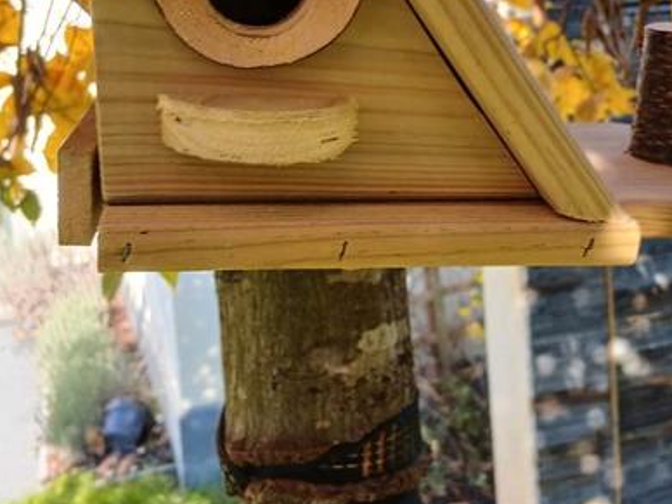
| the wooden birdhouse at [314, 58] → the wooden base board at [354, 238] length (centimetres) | 7 |
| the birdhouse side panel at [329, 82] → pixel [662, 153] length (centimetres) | 16 |
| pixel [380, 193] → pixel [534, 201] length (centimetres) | 6 |
